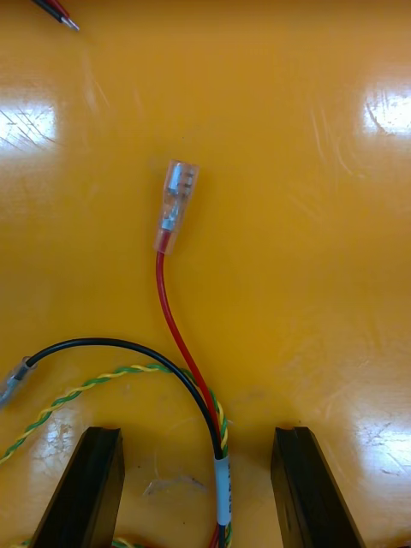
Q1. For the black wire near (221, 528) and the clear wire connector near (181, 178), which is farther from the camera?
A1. the black wire

